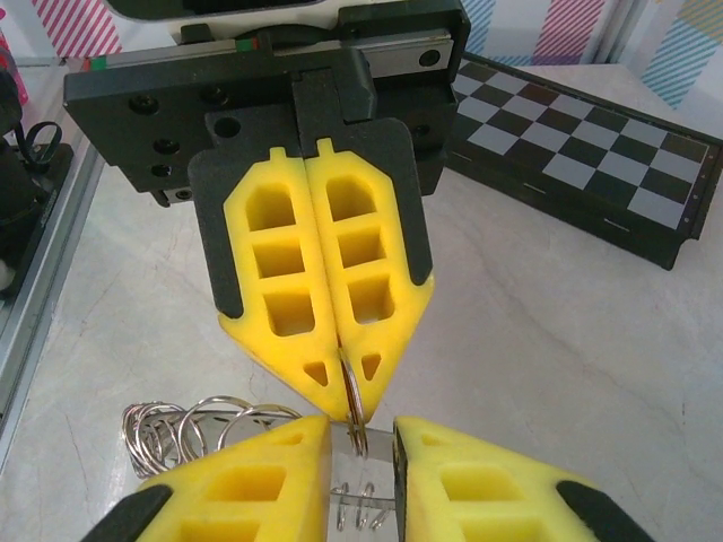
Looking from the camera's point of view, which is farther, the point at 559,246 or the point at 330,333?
the point at 559,246

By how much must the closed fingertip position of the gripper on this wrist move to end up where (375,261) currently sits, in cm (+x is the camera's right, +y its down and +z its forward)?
(0.3, -3.8, 0.9)

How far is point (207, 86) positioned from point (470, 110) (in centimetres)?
42.7

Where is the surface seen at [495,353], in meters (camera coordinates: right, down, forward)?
(0.104, 0.061, 0.333)

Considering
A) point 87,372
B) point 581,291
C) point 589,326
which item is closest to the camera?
point 87,372

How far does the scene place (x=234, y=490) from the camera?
71 mm

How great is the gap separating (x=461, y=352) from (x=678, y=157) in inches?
12.58

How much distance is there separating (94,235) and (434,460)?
16.10 inches

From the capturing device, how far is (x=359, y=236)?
0.102 metres

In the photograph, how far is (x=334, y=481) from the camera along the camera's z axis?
0.268 meters

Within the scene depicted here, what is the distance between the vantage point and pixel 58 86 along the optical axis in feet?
1.809

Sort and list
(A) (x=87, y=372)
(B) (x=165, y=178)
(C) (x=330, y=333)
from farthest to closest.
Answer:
(A) (x=87, y=372), (B) (x=165, y=178), (C) (x=330, y=333)

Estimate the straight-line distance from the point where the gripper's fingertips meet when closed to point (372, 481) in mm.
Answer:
201

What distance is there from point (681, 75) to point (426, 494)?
0.734 meters

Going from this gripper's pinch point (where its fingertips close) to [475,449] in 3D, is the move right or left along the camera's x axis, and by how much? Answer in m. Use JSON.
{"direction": "right", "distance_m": 0.018}

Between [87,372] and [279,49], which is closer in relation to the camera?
[279,49]

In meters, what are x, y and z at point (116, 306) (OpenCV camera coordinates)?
(-0.187, 0.027, 0.344)

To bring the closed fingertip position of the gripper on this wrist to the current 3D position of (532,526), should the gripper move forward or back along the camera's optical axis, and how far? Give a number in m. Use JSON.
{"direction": "back", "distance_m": 0.036}

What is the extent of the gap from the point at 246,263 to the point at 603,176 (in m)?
0.416

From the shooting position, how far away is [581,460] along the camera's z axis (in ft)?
0.932

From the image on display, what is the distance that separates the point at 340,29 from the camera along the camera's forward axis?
4.61 inches

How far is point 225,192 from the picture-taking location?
10.0cm

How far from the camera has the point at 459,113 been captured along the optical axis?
1.552 ft

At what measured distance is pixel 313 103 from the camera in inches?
4.12

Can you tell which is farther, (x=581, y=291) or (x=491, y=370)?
(x=581, y=291)

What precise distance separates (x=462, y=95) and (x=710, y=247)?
0.290 metres

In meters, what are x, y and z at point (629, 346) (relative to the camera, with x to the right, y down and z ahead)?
(0.212, 0.057, 0.341)
